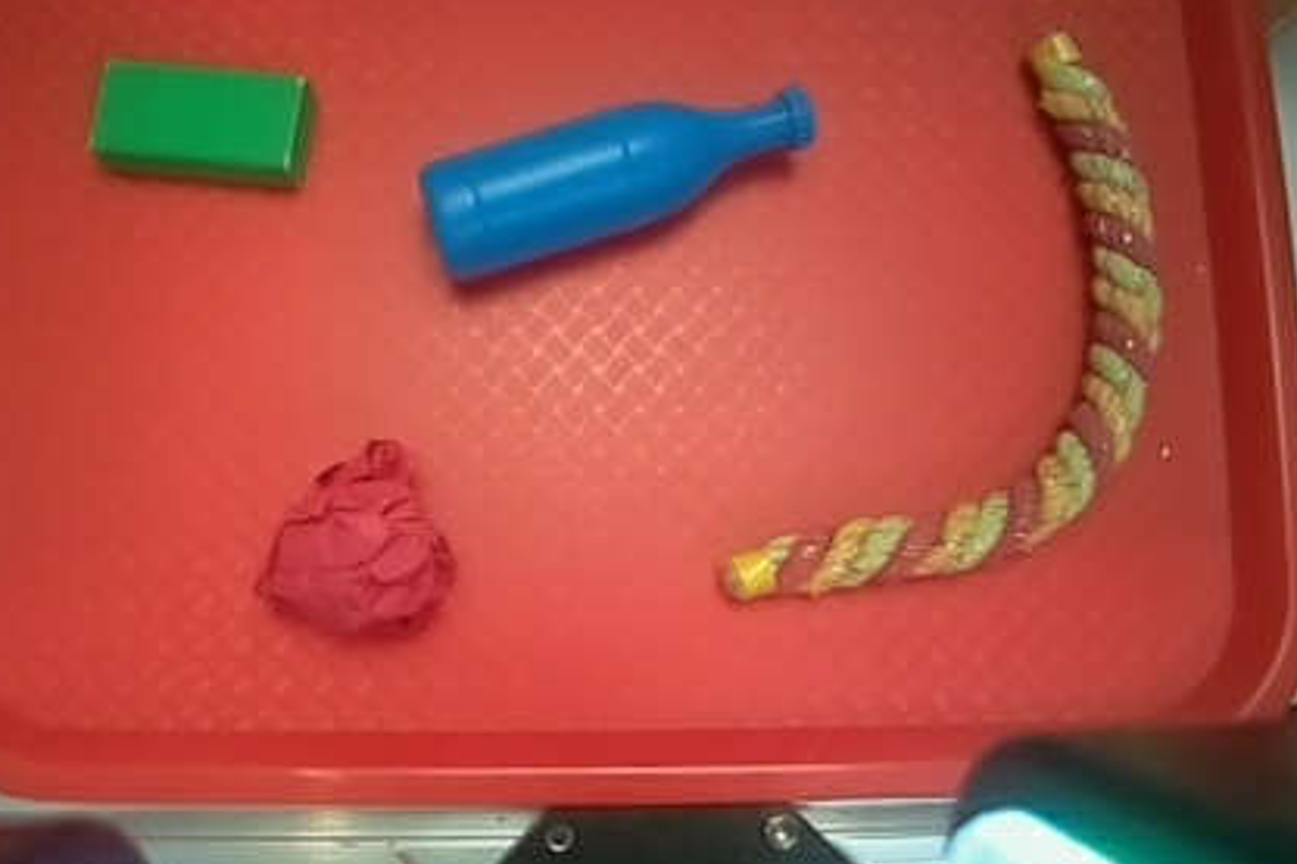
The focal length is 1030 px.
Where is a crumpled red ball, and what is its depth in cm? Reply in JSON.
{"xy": [363, 547], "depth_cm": 24.9}
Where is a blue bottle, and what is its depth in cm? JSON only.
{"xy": [593, 182], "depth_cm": 26.6}
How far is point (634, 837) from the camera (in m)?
0.270
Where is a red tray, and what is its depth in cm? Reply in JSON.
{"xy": [568, 697], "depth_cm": 28.4}
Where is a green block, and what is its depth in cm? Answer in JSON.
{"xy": [197, 123], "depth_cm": 28.3}
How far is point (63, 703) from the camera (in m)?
0.284
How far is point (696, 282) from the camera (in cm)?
29.3
